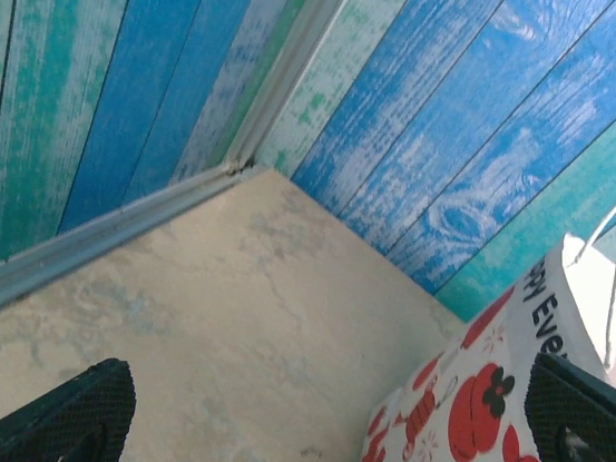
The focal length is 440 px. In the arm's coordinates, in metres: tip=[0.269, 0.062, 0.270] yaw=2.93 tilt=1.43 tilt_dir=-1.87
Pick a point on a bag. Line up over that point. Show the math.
Bag: at (450, 434)
Going straight down, the gripper lands: below the image
Offset right in the image ≈ 0.148 m
Offset up in the image ≈ 0.078 m
Image right, in the arm's axes = (cos(yaw), sin(yaw)) = (cos(2.93), sin(2.93)) = (-0.978, 0.210)
Image up, in the arm's axes = (-sin(yaw), cos(yaw)) = (-0.210, -0.978)
Move = offset right × image right + offset up × image up = 0.148 × (-0.978, 0.210) + 0.078 × (-0.210, -0.978) = (-0.161, -0.045) m
Goal = tip + move = (0.269, 0.062) + (-0.161, -0.045) = (0.108, 0.017) m
Distance to move = √((-0.161)² + (-0.045)²) = 0.167 m
Lined up before the move (within 0.02 m)? 0.167 ≥ 0.02, so no
